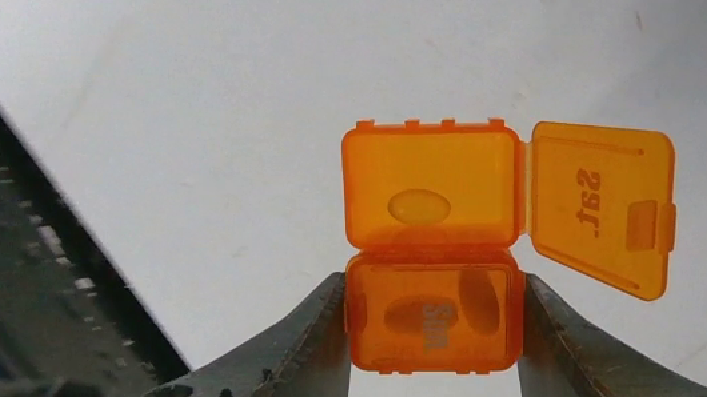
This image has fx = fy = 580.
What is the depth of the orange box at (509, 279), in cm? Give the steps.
Real span ~ 5.3 cm
Edges: (507, 128), (511, 364)
Span in pixels = sqrt((511 - 507)**2 + (364 - 128)**2) = 236 px
Distance = focal length * real span / span in pixels = 580 * 5.3 / 236 = 13.0 cm
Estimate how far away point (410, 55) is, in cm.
23.8
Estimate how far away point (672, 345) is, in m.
0.236
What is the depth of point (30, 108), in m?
0.254
